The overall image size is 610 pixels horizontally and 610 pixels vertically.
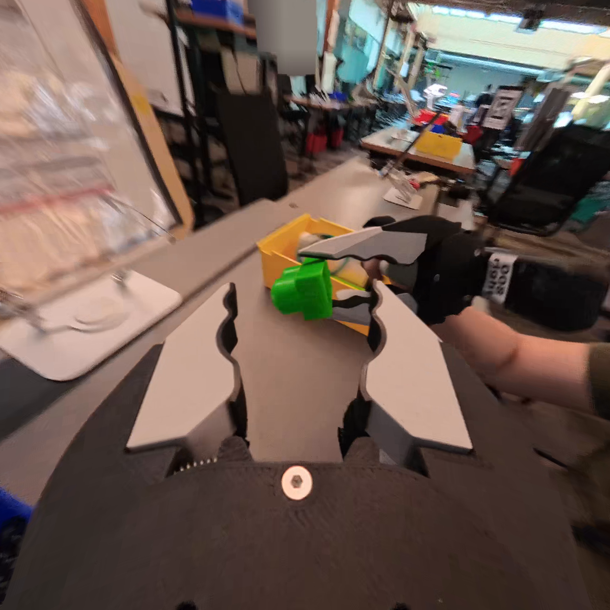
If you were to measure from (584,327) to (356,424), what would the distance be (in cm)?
26.9

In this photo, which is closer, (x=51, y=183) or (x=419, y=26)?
(x=51, y=183)

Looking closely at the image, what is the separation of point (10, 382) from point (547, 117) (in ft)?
7.520

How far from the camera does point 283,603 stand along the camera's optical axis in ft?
0.123

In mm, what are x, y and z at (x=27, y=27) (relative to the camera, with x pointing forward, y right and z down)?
(253, -275, -275)

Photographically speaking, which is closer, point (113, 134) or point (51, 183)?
point (51, 183)

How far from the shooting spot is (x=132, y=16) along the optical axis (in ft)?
8.309

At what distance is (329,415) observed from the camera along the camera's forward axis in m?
0.373

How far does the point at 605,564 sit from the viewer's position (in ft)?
0.920

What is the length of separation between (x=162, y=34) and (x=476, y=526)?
4185mm

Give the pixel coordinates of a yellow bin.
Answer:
(284, 251)

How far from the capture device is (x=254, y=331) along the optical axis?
1.536 feet

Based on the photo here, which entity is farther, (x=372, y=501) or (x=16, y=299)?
(x=16, y=299)

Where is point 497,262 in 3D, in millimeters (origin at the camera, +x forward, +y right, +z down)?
(207, 156, -35)

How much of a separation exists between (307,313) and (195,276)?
0.457m

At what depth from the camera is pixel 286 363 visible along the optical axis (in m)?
0.428

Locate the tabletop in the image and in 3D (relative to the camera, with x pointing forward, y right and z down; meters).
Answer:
[297, 379], at (0.409, -0.012, 0.120)

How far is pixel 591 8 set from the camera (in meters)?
3.757

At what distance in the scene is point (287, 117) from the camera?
13.671ft
